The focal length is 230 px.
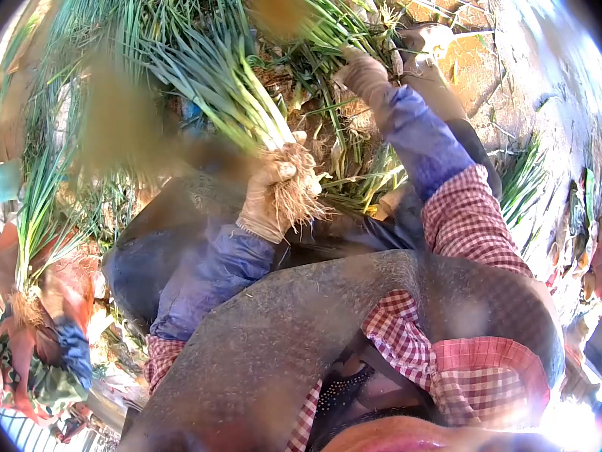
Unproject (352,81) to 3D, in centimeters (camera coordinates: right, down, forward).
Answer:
(13.2, -36.3, 49.1)

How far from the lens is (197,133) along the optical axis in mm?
563

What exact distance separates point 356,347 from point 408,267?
8.1 centimetres

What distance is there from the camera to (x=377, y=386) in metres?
0.143

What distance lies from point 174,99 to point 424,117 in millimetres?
626

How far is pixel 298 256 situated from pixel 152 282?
249mm

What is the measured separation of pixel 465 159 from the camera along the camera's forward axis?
0.266 metres

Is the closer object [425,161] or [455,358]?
[455,358]

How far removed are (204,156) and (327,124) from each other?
0.353 m

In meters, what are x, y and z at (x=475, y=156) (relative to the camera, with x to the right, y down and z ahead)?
(0.333, -0.131, 0.331)

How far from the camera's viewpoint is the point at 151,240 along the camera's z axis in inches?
12.49

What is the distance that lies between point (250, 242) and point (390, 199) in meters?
0.315

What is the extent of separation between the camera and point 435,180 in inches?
11.60

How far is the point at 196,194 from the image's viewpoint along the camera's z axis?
631 millimetres

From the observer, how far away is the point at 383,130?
0.345 m

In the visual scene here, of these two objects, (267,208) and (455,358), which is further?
(267,208)

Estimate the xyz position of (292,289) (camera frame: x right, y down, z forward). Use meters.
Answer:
(-0.009, 0.066, 0.235)

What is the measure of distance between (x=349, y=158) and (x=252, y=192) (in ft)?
1.347

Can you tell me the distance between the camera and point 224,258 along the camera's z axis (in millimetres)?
285

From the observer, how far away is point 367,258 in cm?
25.4
